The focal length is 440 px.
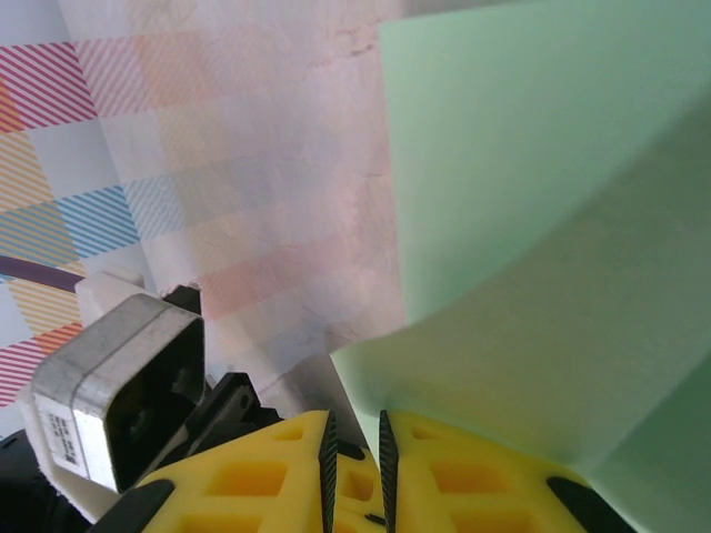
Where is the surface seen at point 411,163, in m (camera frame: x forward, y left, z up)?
(0.093, -0.013, 0.022)

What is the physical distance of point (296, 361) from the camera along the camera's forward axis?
20.4 centimetres

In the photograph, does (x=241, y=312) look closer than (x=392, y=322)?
No

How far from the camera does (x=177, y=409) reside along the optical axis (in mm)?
148

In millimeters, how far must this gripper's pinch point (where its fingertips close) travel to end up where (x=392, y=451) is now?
20

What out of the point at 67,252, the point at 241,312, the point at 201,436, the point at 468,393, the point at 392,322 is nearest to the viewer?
the point at 468,393

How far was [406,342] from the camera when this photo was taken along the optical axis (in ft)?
0.303

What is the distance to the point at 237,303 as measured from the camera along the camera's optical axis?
0.258m

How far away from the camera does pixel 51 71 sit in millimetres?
503

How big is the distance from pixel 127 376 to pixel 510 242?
0.323 ft

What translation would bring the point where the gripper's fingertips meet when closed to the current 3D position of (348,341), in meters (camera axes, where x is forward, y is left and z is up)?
(0.057, 0.002, 0.010)

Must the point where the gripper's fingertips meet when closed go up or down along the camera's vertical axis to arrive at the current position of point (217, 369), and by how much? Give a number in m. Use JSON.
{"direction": "down", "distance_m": 0.059}

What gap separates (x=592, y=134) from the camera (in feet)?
0.199

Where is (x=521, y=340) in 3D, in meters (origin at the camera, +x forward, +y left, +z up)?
(0.075, -0.030, -0.012)

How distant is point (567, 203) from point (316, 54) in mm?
73

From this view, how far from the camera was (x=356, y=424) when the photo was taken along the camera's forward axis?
17.0 cm

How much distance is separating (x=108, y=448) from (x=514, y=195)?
4.52 inches

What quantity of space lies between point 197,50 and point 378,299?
128 millimetres

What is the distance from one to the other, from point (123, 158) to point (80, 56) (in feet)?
0.374

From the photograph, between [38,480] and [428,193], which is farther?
[38,480]

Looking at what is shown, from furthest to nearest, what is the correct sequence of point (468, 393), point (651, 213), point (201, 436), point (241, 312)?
1. point (241, 312)
2. point (201, 436)
3. point (468, 393)
4. point (651, 213)

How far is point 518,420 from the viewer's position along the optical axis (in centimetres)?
7.7

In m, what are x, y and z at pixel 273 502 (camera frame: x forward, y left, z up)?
(0.058, 0.010, -0.031)

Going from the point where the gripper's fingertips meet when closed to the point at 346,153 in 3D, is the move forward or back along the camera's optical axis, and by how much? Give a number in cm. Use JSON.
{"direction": "forward", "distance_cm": 2.0}

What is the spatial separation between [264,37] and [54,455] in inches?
5.26

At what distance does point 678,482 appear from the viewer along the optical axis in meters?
0.068

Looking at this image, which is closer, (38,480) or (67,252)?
(38,480)
